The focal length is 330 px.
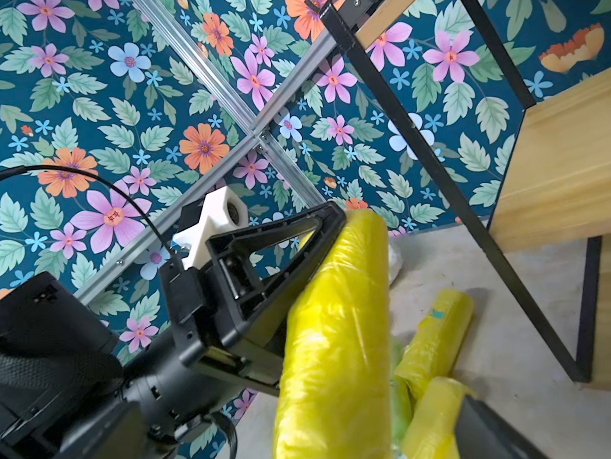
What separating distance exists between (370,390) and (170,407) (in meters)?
0.10

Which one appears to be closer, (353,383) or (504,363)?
(353,383)

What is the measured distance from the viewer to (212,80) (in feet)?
2.61

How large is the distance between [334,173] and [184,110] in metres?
0.39

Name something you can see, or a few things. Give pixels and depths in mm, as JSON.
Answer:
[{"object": "yellow roll", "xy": [335, 351], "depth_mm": 129}]

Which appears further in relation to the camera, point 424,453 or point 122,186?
point 122,186

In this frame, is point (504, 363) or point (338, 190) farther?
point (338, 190)

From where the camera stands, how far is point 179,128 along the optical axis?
2.565 feet

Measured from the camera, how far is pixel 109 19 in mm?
740

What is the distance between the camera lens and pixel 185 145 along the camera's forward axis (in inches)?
30.81

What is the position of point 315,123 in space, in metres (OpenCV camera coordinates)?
(0.022, -0.215, 0.726)

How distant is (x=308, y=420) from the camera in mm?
119

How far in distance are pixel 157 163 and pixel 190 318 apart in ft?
2.28

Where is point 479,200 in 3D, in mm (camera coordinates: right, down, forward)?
(318, -49, 626)

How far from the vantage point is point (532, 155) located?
0.983ft

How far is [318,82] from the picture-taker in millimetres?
649

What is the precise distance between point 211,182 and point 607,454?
72.7 centimetres

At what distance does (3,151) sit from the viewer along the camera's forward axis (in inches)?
24.24
